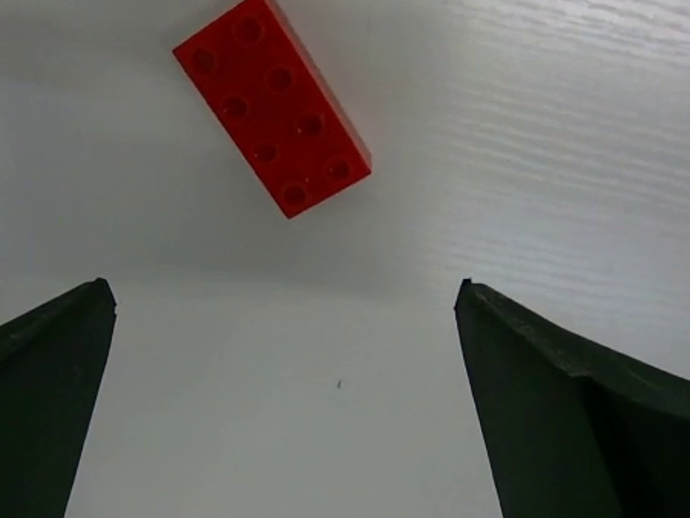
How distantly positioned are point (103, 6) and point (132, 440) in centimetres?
18.3

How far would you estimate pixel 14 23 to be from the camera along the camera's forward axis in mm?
185

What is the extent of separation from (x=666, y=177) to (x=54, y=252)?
0.22 m

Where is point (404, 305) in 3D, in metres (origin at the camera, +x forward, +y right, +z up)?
(0.230, 0.022, -0.017)

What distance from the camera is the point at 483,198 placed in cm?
20.9

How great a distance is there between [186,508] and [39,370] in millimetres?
204

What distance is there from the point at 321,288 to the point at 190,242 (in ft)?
0.17

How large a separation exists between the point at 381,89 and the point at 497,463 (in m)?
0.12

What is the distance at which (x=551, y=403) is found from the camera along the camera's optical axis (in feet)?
0.32

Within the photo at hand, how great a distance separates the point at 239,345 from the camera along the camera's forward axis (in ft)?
0.79

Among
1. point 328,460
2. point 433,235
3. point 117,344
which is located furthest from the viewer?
point 328,460

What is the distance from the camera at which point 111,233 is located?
8.65 inches

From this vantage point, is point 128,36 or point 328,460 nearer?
point 128,36

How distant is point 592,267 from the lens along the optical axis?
22.0cm

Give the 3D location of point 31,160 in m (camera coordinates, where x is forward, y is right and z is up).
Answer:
(0.207, -0.113, 0.035)

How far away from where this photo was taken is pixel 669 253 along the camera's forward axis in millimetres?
217

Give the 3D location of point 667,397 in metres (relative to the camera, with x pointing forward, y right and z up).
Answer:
(0.078, 0.040, -0.017)

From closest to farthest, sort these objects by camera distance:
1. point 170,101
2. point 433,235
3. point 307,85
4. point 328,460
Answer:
point 307,85 → point 170,101 → point 433,235 → point 328,460

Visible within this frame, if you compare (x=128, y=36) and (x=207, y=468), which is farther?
(x=207, y=468)

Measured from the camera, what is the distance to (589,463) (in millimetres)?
84

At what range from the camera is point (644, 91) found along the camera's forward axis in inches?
7.51

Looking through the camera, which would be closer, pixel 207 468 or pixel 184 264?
pixel 184 264

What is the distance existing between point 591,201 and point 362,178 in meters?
0.08
